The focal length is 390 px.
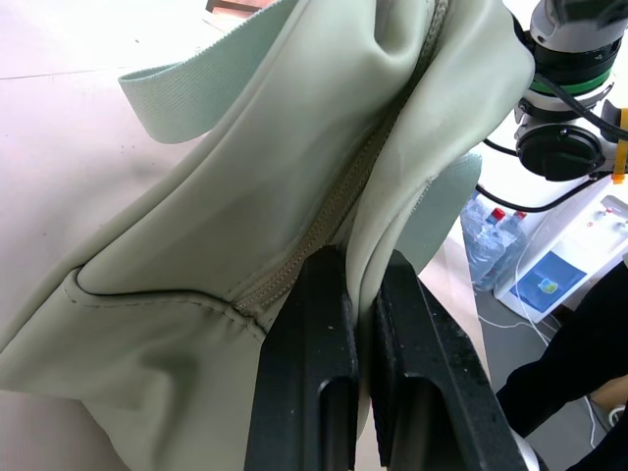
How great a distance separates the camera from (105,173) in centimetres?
22.9

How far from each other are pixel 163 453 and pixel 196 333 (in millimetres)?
43

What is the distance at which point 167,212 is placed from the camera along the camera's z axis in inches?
3.01

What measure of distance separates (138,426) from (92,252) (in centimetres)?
6.2

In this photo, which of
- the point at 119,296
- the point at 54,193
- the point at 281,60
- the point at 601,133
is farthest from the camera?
the point at 601,133

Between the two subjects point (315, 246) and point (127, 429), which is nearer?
point (315, 246)

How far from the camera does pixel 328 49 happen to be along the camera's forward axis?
6.7 centimetres

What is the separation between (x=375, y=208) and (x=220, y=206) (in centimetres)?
3.2

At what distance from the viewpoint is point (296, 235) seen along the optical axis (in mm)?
92

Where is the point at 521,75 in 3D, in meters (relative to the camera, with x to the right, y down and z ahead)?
(0.043, -0.034, 0.079)

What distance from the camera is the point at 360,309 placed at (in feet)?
0.227

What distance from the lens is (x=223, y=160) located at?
0.239 feet

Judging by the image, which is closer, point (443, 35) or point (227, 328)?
point (443, 35)

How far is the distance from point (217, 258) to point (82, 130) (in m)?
0.217

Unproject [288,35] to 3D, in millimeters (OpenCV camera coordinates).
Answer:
(-5, -36, 69)

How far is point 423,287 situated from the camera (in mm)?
69

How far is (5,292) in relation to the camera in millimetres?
131

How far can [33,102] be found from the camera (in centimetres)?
24.6

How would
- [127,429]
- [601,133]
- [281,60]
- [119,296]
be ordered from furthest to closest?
[601,133] > [127,429] > [119,296] > [281,60]

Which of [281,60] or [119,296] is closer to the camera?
[281,60]

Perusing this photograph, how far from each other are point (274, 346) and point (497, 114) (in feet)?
0.199

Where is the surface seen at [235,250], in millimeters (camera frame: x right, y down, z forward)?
(-18, 3, 91)

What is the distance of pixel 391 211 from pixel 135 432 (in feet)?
0.353
